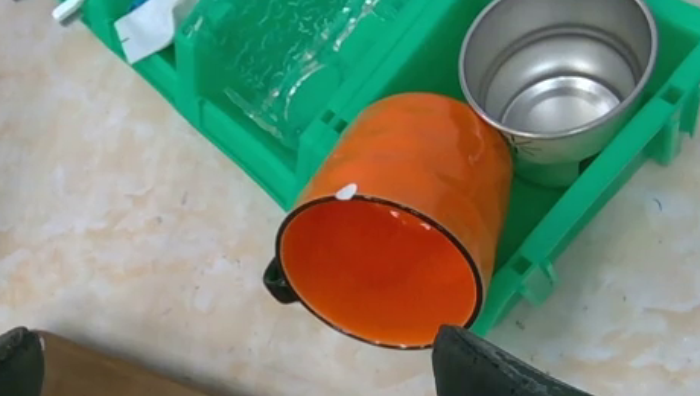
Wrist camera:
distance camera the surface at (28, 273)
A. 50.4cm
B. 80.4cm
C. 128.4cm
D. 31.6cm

A

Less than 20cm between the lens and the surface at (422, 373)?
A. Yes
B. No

B

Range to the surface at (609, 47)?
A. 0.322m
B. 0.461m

A

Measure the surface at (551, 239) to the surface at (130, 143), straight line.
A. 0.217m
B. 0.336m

B

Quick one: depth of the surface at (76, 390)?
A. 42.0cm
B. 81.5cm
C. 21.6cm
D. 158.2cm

A

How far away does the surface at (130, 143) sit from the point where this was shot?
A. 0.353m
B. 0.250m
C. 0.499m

C

